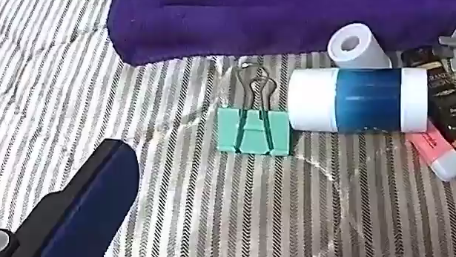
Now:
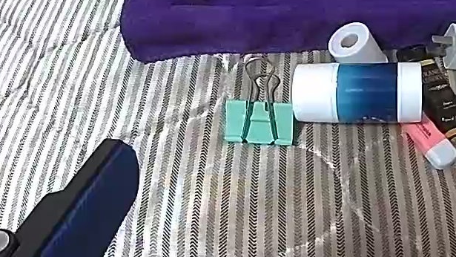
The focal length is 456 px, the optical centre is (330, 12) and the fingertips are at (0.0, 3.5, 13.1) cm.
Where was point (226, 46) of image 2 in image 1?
[220, 48]
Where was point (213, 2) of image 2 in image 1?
[207, 2]
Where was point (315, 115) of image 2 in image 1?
[313, 124]
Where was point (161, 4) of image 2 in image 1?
[151, 4]
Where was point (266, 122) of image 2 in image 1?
[260, 132]
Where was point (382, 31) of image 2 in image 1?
[385, 32]
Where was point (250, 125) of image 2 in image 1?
[244, 134]
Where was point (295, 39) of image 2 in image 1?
[293, 41]
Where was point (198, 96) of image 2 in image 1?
[190, 103]
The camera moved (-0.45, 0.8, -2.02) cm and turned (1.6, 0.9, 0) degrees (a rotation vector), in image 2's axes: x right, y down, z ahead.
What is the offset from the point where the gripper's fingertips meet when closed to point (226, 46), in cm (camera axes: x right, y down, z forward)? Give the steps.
In image 1: (220, 48)
Lens distortion: small
Without the rotation = (220, 48) rotated by (-1.6, -0.9, 0) degrees = (212, 61)
Disparity in y = 61 - 46 = 15 px
Pixels from centre = 61 - 12 = 49 px
Depth = (focal length * move down - pixels from centre * move ahead) / disparity = (456 * 0.8 - 49 * (-2.02)) / 15 = (364.8 - (-98.98)) / 15 = 463.78 / 15 = 30.9 cm
Right of the camera: about -7.2 cm
Down from the camera: about 2.4 cm
From the fingertips = (right, down, depth) - fingertips = (-7.2, 2.4, 30.9) - (0.0, 3.5, 13.1) = (-7.2, -1.1, 17.8) cm
Between the fingers? no
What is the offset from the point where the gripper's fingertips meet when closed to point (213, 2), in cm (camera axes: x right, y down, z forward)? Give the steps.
In image 1: (207, 2)
Lens distortion: small
Without the rotation = (207, 2) rotated by (-1.6, -0.9, 0) degrees = (199, 15)
Disparity in x = 199 - 213 = -14 px
Pixels from centre = 199 - 330 = -131 px
Depth = (focal length * move right - pixels from centre * move ahead) / disparity = (456 * (-0.45) - (-131) * (-2.02)) / (-14) = (-205.2 - 264.62) / (-14) = -469.82 / (-14) = 33.6 cm
Right of the camera: about -8.8 cm
Down from the camera: about -0.7 cm
From the fingertips = (right, down, depth) - fingertips = (-8.8, -0.7, 33.6) - (0.0, 3.5, 13.1) = (-8.8, -4.2, 20.5) cm
Between the fingers? no
